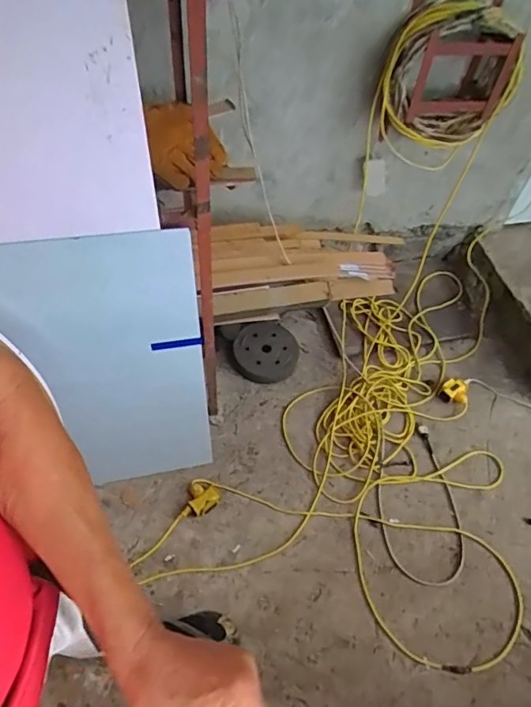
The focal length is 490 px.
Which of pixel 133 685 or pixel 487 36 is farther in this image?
pixel 487 36

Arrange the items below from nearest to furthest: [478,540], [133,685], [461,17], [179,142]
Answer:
[133,685] → [179,142] → [461,17] → [478,540]

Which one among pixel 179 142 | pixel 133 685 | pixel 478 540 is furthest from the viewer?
pixel 478 540

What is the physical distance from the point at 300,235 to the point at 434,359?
66.1 centimetres

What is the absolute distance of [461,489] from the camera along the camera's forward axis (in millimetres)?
1420

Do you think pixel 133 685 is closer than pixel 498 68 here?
Yes

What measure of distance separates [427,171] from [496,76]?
30.5 centimetres

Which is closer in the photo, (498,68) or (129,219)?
(129,219)

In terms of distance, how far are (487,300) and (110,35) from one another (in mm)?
1573

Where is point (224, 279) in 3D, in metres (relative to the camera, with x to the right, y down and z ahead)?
(-0.114, -0.207, 1.371)

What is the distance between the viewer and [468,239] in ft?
6.050

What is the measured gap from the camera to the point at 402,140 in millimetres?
1406

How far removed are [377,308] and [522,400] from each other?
1.854 ft

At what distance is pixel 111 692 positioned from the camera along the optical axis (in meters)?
1.090

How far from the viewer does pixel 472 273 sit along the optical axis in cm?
178.5

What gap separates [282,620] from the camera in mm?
1206

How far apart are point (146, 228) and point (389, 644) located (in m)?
1.104

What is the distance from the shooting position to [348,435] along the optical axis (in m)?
1.479

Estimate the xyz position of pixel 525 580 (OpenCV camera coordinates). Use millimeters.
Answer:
(686, 600, 1291)

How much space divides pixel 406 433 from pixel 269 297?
2.033 ft

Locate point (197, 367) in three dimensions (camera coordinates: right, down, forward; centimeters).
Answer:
(-15.7, 3.2, 112.3)

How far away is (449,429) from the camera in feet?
4.980

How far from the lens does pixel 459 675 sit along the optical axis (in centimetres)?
114.5
